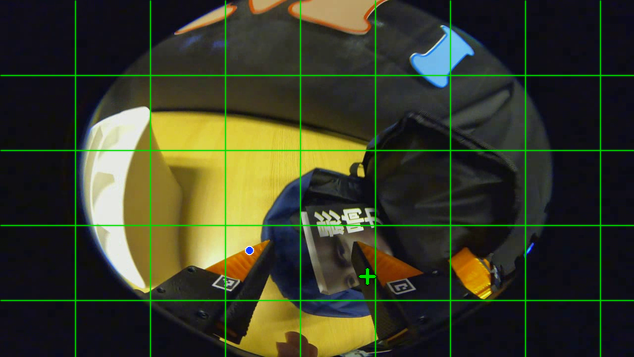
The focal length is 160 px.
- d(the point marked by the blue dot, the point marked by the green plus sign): 10.0cm
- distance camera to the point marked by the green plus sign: 8.8cm
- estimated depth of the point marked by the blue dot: 11.8cm
